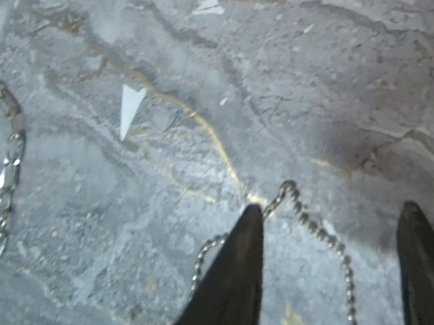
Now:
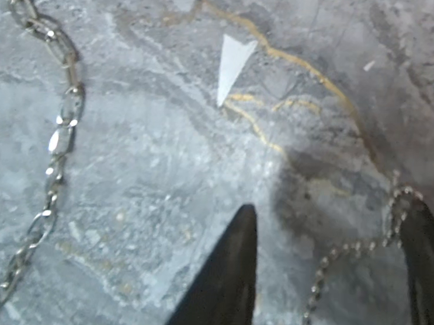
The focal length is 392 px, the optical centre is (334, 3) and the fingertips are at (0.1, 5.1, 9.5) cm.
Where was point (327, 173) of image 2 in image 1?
[200, 185]
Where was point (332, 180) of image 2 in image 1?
[203, 190]
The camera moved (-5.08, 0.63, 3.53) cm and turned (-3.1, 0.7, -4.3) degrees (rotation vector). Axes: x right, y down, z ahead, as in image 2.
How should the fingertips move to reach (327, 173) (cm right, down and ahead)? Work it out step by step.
Match in image 1: (200, 185)
Lens distortion: small
Corrected for the turn = (200, 185) rotated by (3.1, -0.7, 4.3) degrees = (185, 150)
Parallax in x = 185 - 327 = -142 px
Pixels from centre = 185 - 334 = -149 px
Depth = (focal length × move right - pixels from centre × move ahead) / parallax = (392 × (-5.08) - (-149) × 3.53) / (-142) = (-1991.36 - (-525.97)) / (-142) = -1465.39 / (-142) = 10.3 cm
Right of the camera ≈ -0.2 cm
Down from the camera ≈ 4.2 cm
Offset = (right, down, depth) - fingertips = (-0.2, 4.2, 10.3) - (0.1, 5.1, 9.5) = (-0.3, -0.9, 0.8) cm
Would closing now pinch that exact spot? maybe
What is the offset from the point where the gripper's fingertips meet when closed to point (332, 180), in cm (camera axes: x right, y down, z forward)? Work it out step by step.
Match in image 1: (203, 190)
Lens distortion: small
Corrected for the turn = (203, 190) rotated by (3.1, -0.7, 4.3) degrees = (188, 155)
Parallax in x = 188 - 332 = -144 px
Pixels from centre = 188 - 334 = -146 px
Depth = (focal length × move right - pixels from centre × move ahead) / parallax = (392 × (-5.08) - (-146) × 3.53) / (-144) = (-1991.36 - (-515.38)) / (-144) = -1475.98 / (-144) = 10.2 cm
Right of the camera ≈ -0.1 cm
Down from the camera ≈ 4.3 cm
Offset = (right, down, depth) - fingertips = (-0.1, 4.3, 10.2) - (0.1, 5.1, 9.5) = (-0.2, -0.8, 0.7) cm
Would closing now pinch that exact spot? maybe
